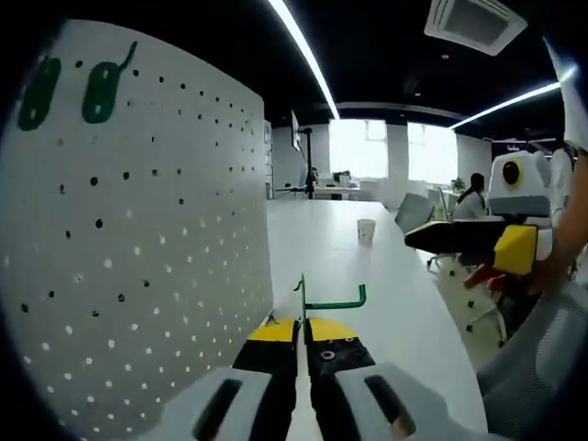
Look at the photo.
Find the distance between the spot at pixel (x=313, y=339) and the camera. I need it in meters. The camera is separated from the spot at pixel (x=313, y=339) by 0.075 meters.
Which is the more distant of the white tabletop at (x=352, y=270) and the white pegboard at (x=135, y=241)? Depth comparison of the white tabletop at (x=352, y=270) and the white pegboard at (x=135, y=241): the farther is the white tabletop.
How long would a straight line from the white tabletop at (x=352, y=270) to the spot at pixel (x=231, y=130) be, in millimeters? The Euclidean distance from the white tabletop at (x=352, y=270) to the spot at pixel (x=231, y=130) measures 441 millimeters.
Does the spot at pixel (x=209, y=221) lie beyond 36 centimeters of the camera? No.
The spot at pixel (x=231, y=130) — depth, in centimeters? Seen from the camera, the spot at pixel (x=231, y=130) lies at a depth of 20.6 centimeters.
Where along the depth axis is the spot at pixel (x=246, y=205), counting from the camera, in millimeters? In this image, the depth of the spot at pixel (x=246, y=205) is roughly 256 millimeters.
